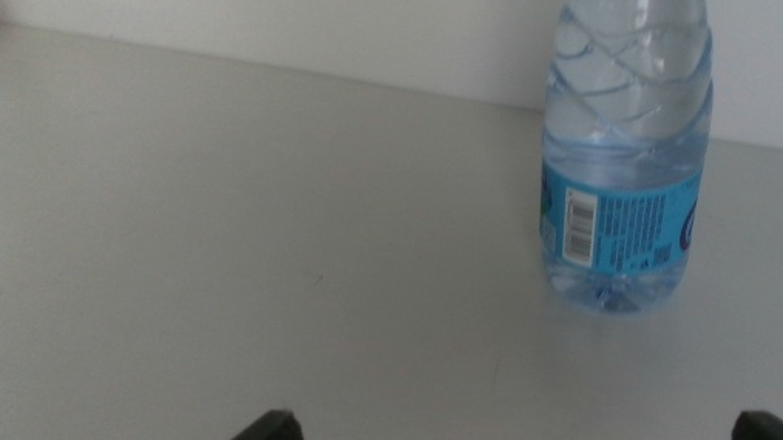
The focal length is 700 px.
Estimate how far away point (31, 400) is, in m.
0.28
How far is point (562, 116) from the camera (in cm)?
28.2
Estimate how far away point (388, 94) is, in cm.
54.4
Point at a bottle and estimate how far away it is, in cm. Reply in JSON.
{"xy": [627, 156], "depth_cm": 27.5}
